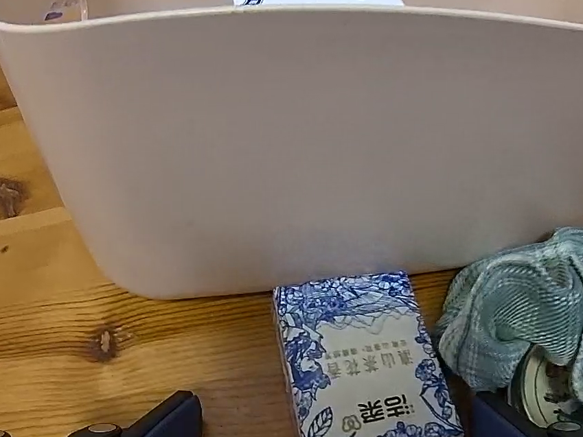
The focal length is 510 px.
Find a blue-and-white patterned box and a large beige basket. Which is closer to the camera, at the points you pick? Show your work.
Blue-and-white patterned box: at (373, 405), depth ≈ 14.4 cm
Large beige basket: at (220, 148), depth ≈ 11.5 cm
Depths: 11.5 < 14.4
Closer: large beige basket
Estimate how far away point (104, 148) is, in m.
0.109
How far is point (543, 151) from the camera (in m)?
0.137
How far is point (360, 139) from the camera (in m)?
0.120
